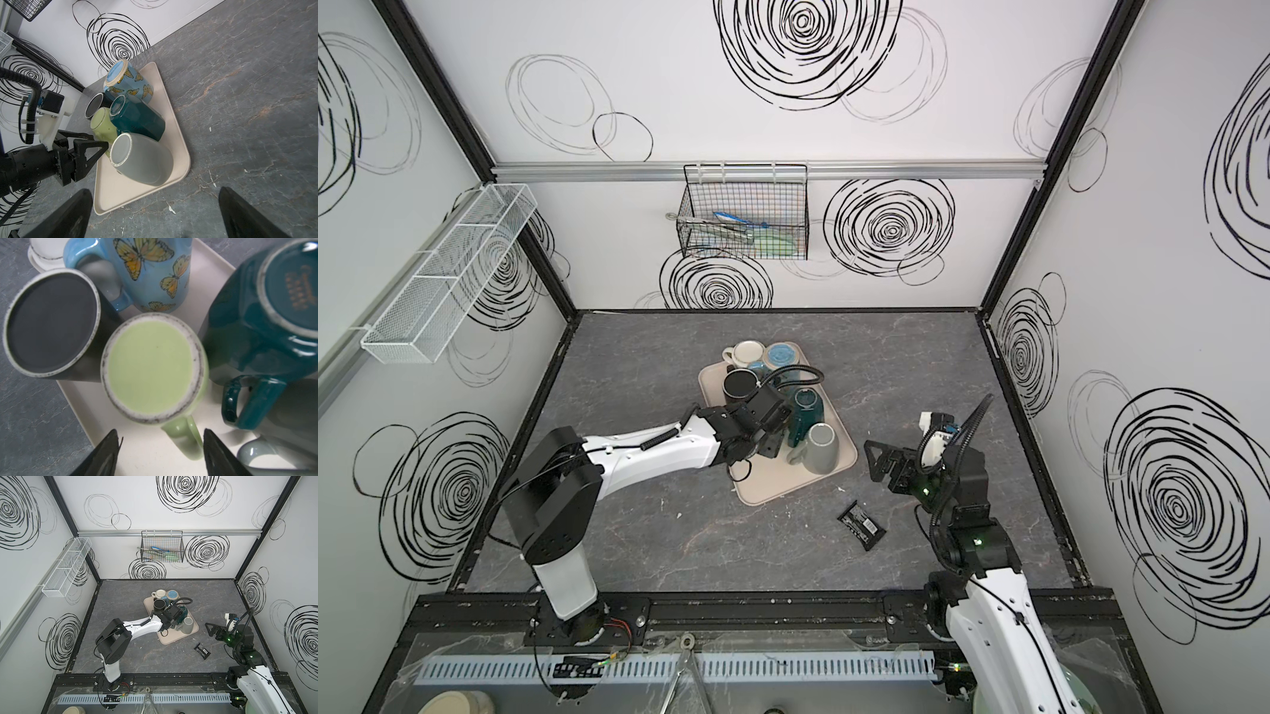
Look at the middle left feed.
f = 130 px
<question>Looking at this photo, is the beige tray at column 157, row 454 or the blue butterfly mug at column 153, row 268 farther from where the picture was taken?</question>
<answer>The beige tray</answer>
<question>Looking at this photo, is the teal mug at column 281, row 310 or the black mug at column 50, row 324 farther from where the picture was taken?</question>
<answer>The black mug</answer>
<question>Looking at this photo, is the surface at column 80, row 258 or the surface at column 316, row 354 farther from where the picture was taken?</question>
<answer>The surface at column 80, row 258</answer>
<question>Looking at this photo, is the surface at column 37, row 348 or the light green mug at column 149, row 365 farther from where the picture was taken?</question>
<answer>The surface at column 37, row 348</answer>
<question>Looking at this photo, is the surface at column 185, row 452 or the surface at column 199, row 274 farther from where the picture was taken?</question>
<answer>The surface at column 199, row 274</answer>
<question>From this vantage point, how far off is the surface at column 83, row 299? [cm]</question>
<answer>9.8cm</answer>
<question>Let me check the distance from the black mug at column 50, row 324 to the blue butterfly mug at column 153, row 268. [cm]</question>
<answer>9.0cm</answer>
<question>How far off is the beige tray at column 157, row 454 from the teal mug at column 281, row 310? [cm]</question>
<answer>17.1cm</answer>
